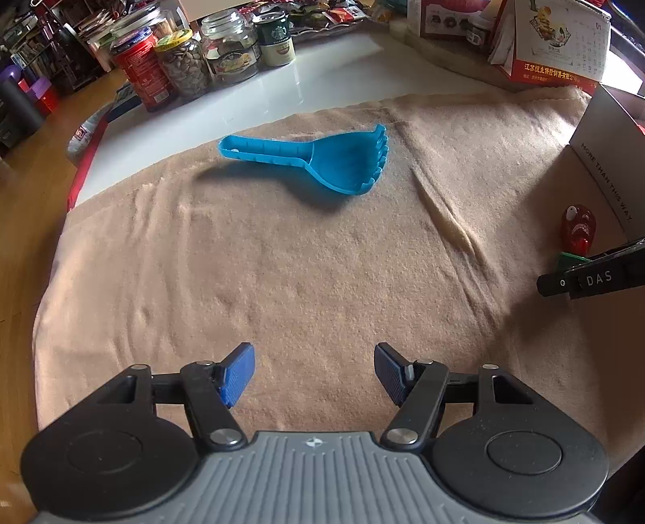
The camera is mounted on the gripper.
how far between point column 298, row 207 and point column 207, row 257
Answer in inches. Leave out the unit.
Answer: 4.0
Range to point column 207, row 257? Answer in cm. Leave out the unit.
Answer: 28.0
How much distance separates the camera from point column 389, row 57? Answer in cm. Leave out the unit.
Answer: 39.7
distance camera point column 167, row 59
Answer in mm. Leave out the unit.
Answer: 330
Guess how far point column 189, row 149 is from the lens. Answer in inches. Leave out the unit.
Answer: 14.1
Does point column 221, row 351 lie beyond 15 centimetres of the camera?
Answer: Yes
